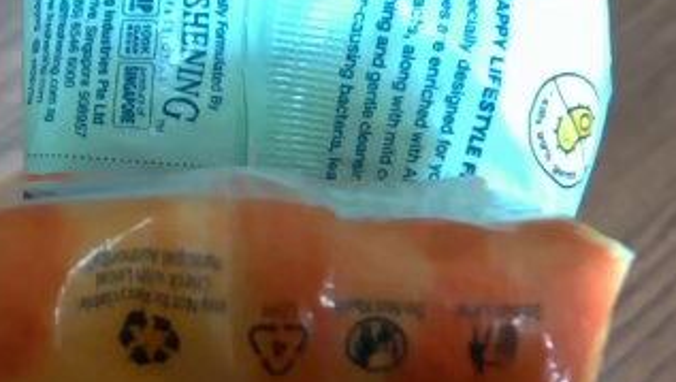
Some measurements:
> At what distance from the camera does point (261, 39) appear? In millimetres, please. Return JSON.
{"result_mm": 81}
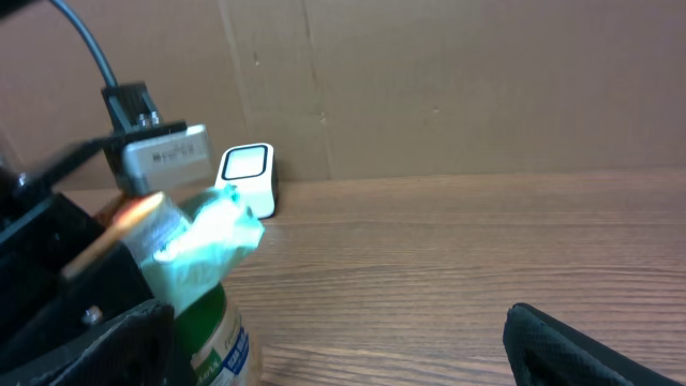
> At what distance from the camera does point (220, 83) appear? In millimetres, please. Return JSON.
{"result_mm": 627}
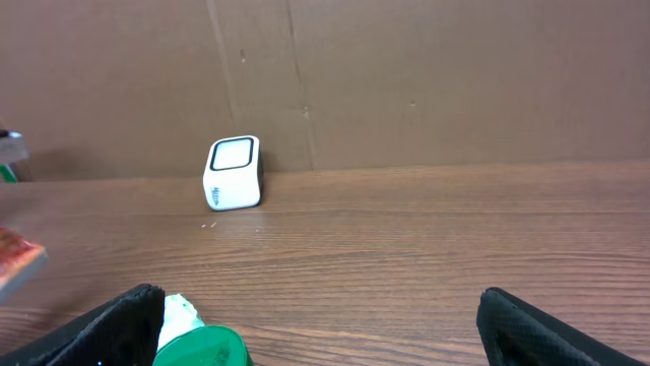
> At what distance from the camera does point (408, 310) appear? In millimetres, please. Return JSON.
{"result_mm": 316}
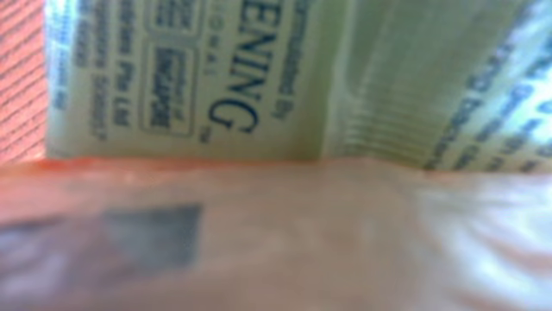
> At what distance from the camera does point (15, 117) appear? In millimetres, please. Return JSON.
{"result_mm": 178}
